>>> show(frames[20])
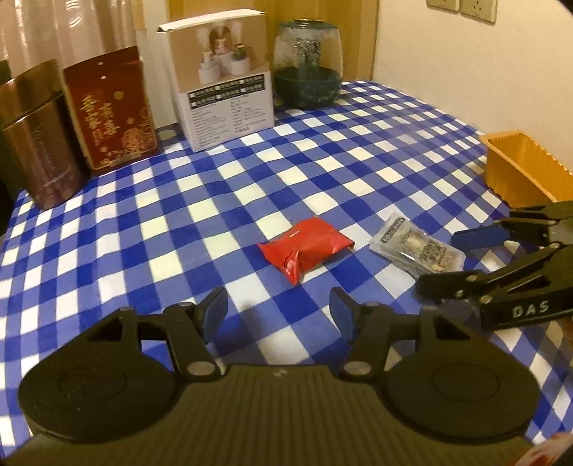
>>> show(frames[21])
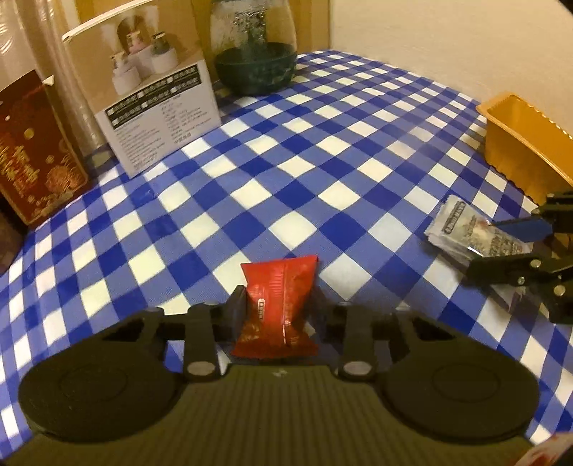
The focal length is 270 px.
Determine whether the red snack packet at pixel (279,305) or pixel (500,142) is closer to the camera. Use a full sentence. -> From the camera's viewpoint, the closer of the red snack packet at pixel (279,305) and pixel (500,142) is the red snack packet at pixel (279,305).
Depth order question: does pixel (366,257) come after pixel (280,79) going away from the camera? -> no
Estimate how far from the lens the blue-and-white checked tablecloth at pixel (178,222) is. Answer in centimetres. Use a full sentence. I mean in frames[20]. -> From where the picture was taken, the blue-and-white checked tablecloth at pixel (178,222) is about 26.0 cm away.
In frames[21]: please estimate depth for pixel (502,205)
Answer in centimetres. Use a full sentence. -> Pixel (502,205) is at a depth of 20.7 cm.
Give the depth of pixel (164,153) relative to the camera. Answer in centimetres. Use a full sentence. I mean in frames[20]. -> The range from the camera to pixel (164,153) is 36.0 cm.
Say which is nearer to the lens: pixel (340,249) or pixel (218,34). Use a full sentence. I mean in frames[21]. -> Depth-wise, of pixel (340,249) and pixel (218,34), the nearer is pixel (340,249).
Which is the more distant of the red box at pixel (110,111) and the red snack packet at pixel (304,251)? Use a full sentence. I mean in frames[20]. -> For the red box at pixel (110,111) versus the red snack packet at pixel (304,251), the deeper object is the red box.
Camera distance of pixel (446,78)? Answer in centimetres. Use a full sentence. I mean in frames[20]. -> Judging by eye, pixel (446,78) is 44.1 cm from the camera.
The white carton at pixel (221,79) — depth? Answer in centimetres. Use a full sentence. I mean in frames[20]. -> The white carton at pixel (221,79) appears at a camera distance of 30.8 cm.
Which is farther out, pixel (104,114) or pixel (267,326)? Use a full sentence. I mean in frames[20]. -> As for pixel (104,114) and pixel (267,326), the farther away is pixel (104,114).
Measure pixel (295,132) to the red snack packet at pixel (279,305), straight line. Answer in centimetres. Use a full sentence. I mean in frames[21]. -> From pixel (295,132) to the red snack packet at pixel (279,305) it is 21.6 cm.
